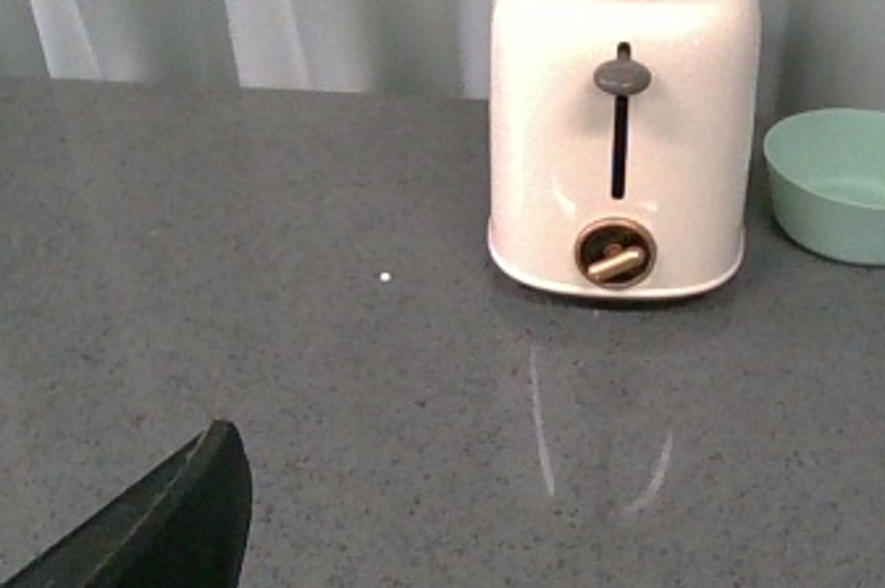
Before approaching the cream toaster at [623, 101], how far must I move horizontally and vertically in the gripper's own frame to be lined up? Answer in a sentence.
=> Go 18 mm to the right and 108 mm down.
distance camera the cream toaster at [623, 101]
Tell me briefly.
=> 466 mm, roughly.
